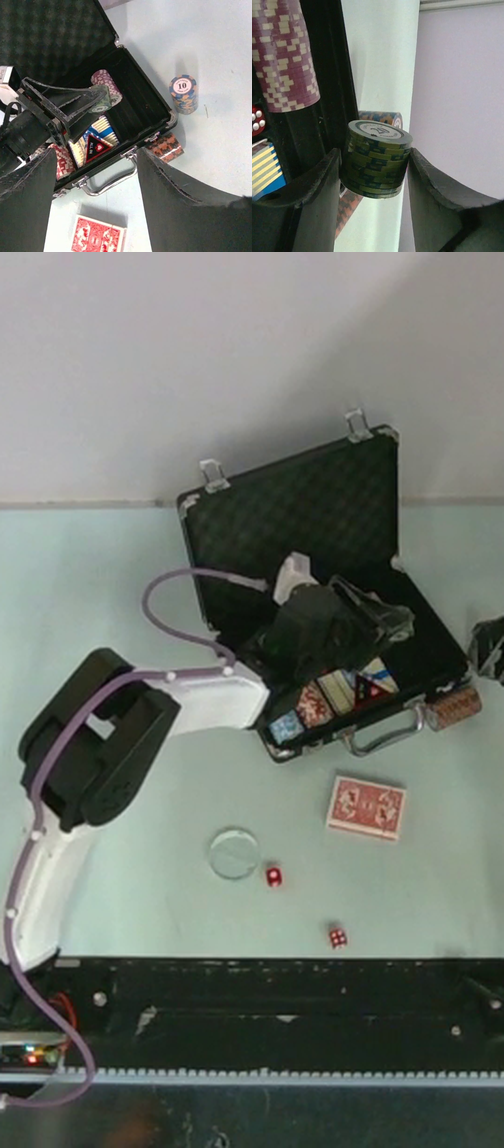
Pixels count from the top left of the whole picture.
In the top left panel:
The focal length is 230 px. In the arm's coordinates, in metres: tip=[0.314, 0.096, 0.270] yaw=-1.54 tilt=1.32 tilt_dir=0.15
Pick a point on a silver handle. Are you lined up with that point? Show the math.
Silver handle: pixel (108, 184)
Where the gripper would land if it went straight down: (168, 194)
Offset right in the image ≈ -0.101 m
Offset up in the image ≈ 0.021 m
Image right, in the arm's axes = (cos(yaw), sin(yaw)) = (cos(-1.54), sin(-1.54)) = (0.031, -1.000)
Image up, in the arm's axes = (-sin(yaw), cos(yaw)) = (1.000, 0.031)
Move = offset right × image right + offset up × image up = -0.101 × (0.031, -1.000) + 0.021 × (1.000, 0.031) = (0.018, 0.102) m
Target = tip + move = (0.314, 0.096) + (0.018, 0.102) = (0.332, 0.198) m
Length of the move = √(0.018² + 0.102²) = 0.104 m
Lined up (within 0.02 m)? 0.104 ≥ 0.02, so no
